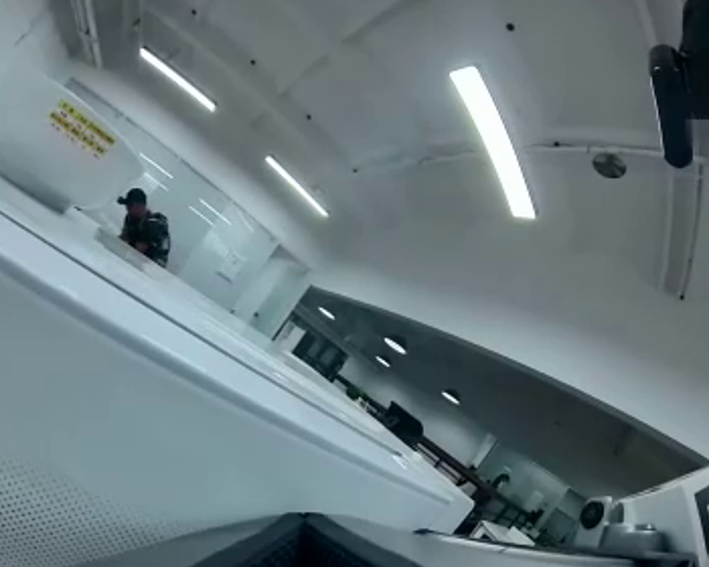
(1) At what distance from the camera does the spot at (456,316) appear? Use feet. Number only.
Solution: 11.9
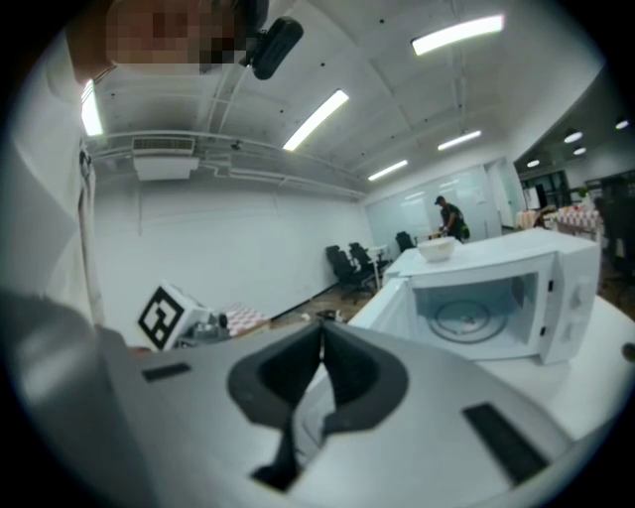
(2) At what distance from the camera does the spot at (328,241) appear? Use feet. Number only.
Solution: 13.8
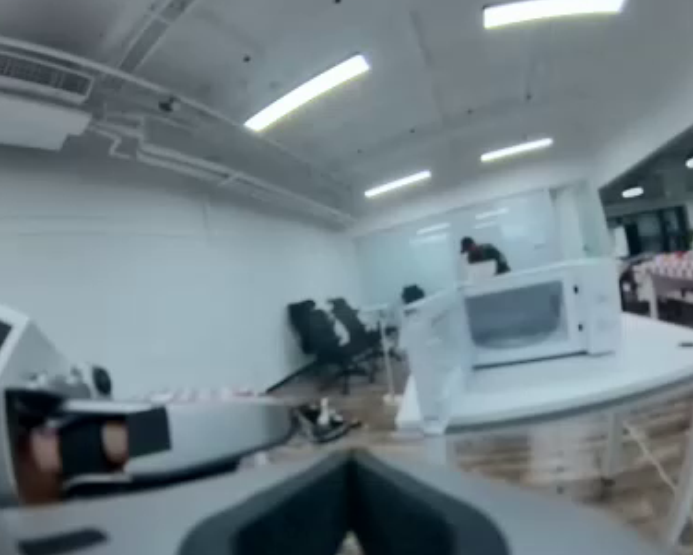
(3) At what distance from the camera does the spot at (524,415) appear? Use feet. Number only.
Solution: 1.6
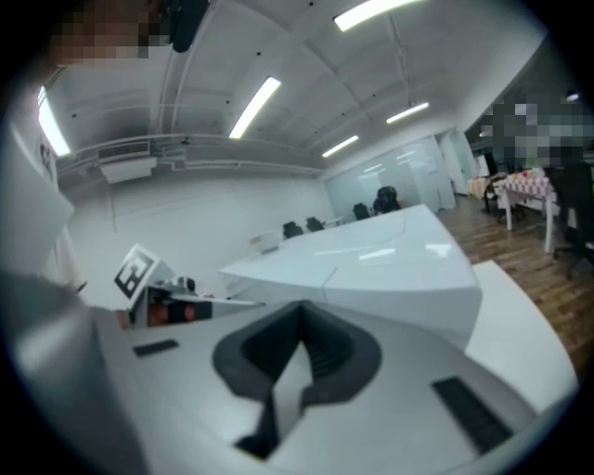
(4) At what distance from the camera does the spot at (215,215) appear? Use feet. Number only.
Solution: 9.2
